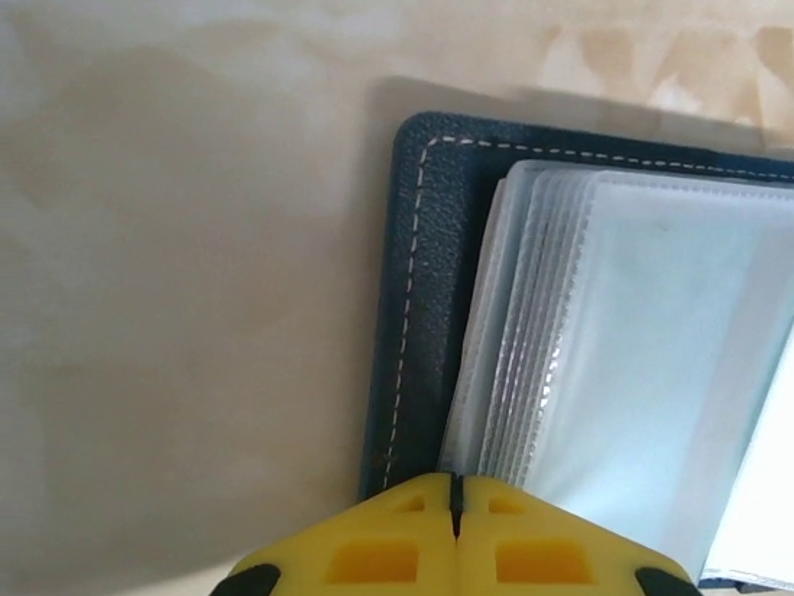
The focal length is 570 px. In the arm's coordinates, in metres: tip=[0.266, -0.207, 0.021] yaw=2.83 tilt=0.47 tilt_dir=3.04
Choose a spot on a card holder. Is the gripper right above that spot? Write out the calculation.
Card holder: at (451, 159)
Where the gripper would land: (436, 476)
Offset right in the image ≈ 0.000 m
Offset up in the image ≈ 0.056 m
Image right, in the arm's axes = (cos(yaw), sin(yaw)) = (cos(2.83), sin(2.83)) = (-0.952, 0.307)
Image up, in the arm's axes = (-sin(yaw), cos(yaw)) = (-0.307, -0.952)
Move = offset right × image right + offset up × image up = 0.000 × (-0.952, 0.307) + 0.056 × (-0.307, -0.952) = (-0.017, -0.053) m
Target = tip + move = (0.266, -0.207) + (-0.017, -0.053) = (0.249, -0.260) m
Length of the move = √((-0.017)² + (-0.053)²) = 0.056 m
Lined up (within 0.02 m)? 0.056 ≥ 0.02, so no
